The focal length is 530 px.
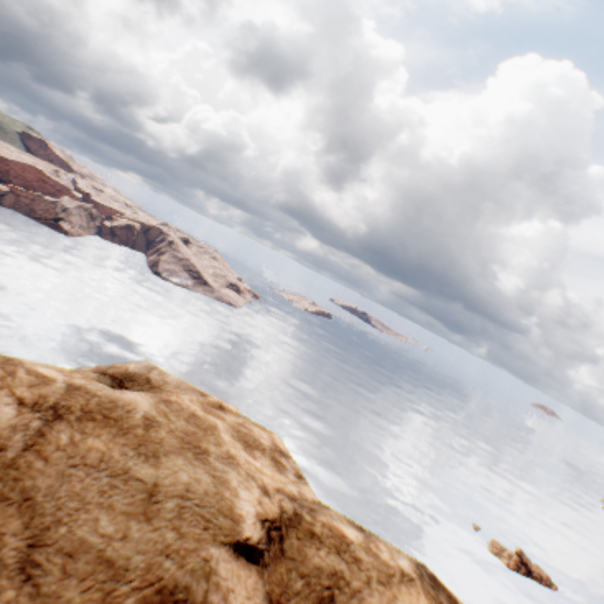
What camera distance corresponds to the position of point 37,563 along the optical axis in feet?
11.7

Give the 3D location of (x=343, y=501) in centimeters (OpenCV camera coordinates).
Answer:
(576, 2644, 7749)

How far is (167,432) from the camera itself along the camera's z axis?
499cm

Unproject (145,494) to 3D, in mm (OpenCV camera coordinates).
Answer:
(-1155, 1386, 4234)

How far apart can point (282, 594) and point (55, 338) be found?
279 ft

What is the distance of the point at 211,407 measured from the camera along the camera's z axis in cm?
594

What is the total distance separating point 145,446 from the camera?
15.6 ft

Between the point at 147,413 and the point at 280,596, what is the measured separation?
2.02m

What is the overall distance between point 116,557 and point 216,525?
2.24 feet

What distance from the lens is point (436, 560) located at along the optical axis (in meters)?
74.9

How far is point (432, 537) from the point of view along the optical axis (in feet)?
265

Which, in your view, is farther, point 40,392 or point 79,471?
point 40,392

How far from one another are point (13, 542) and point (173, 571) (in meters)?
1.04

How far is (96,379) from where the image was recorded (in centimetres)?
591

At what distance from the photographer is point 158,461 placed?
463 centimetres

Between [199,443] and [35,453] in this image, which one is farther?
[199,443]

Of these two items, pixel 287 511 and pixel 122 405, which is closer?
pixel 287 511

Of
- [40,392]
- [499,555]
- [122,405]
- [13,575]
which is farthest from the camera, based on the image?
[499,555]

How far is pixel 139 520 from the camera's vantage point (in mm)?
3970

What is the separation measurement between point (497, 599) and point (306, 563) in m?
81.0

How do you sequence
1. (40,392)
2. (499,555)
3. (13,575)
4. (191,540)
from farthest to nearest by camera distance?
(499,555) → (40,392) → (191,540) → (13,575)

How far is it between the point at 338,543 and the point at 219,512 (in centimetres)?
98

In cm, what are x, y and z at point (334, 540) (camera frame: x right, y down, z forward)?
(27, 181, 448)
